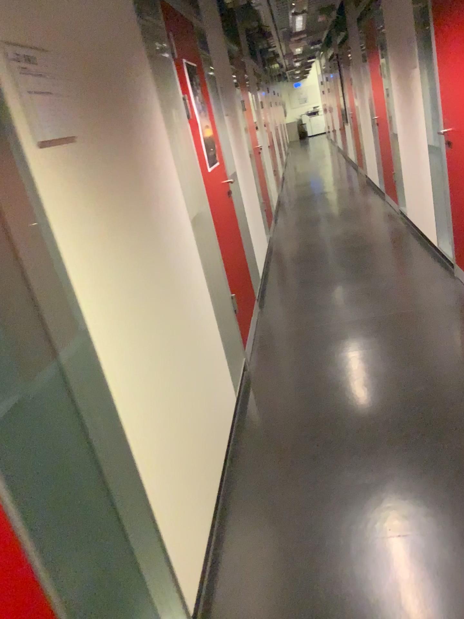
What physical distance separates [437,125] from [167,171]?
245 centimetres

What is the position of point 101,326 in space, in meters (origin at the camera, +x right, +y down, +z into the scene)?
(-0.33, 0.06, 1.31)

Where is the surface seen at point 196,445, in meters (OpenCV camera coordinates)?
(-0.13, 0.53, 1.91)

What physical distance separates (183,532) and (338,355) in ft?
5.63

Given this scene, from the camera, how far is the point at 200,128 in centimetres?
309

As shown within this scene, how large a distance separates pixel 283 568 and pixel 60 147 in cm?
150

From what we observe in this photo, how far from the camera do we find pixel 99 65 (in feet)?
5.19

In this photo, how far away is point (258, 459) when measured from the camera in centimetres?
233

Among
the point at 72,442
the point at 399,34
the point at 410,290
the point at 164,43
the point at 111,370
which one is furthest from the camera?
the point at 399,34

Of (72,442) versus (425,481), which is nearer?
(72,442)

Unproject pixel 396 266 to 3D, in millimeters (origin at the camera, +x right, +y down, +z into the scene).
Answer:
(1396, -310, 4332)

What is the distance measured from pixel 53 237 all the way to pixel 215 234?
1890mm

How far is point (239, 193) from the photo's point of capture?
4.07 metres

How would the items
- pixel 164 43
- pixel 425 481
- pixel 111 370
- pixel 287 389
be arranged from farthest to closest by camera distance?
1. pixel 287 389
2. pixel 164 43
3. pixel 425 481
4. pixel 111 370

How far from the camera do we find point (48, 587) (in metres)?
0.91

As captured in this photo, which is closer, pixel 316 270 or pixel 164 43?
pixel 164 43

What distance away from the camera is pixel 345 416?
2504 mm

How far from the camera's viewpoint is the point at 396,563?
167cm

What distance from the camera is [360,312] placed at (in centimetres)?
363

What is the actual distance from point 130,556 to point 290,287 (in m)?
3.18

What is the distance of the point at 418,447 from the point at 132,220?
1494 millimetres

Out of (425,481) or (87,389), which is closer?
(87,389)

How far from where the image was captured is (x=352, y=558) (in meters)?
1.72
